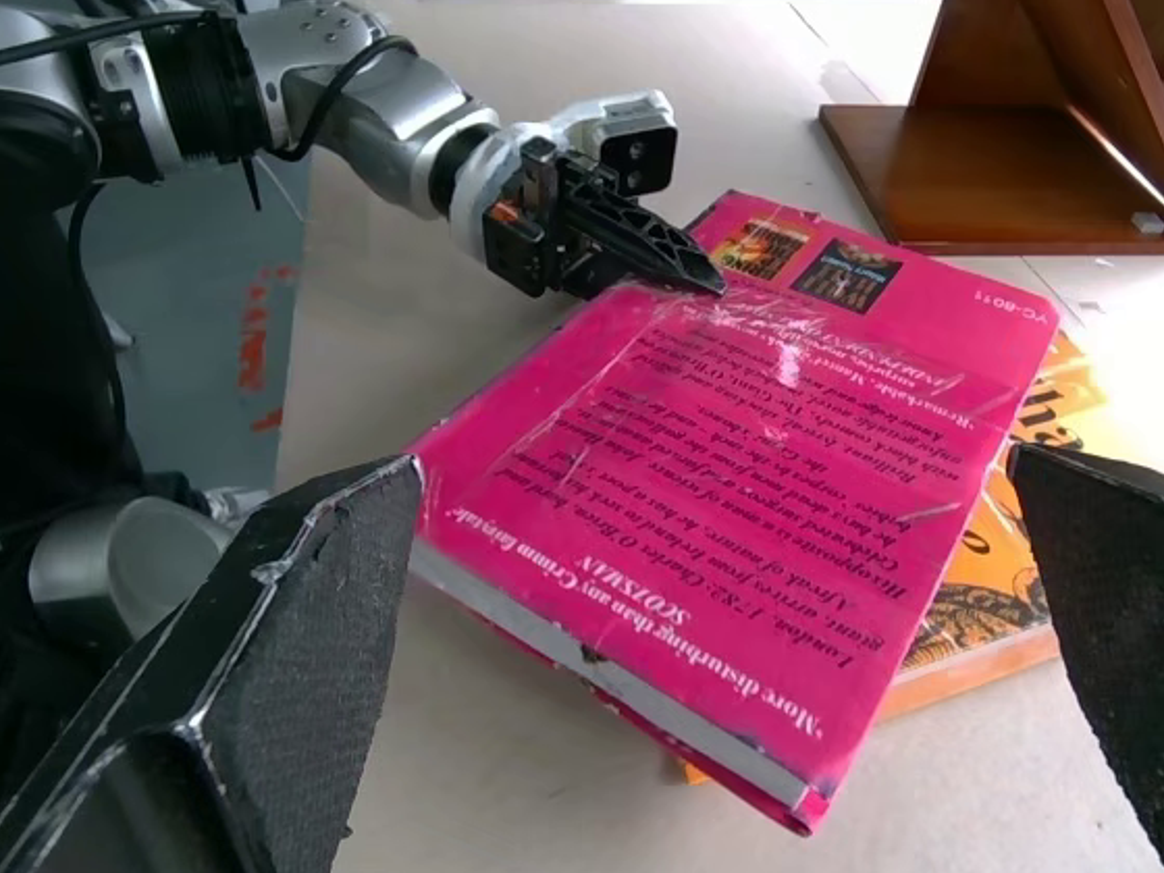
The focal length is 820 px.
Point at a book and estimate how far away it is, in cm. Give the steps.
Position in the image: (705, 501)
Edges: (518, 364), (940, 575)
Size in the image = √((940 - 518)² + (575 - 364)²) = 472 px
Physical size ≈ 14.8 cm
Depth = focal length × physical size / size in the image = 820 × 14.8 / 472 = 25.7 cm
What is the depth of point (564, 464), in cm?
24.7
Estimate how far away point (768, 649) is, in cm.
20.2
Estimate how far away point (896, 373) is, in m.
0.28
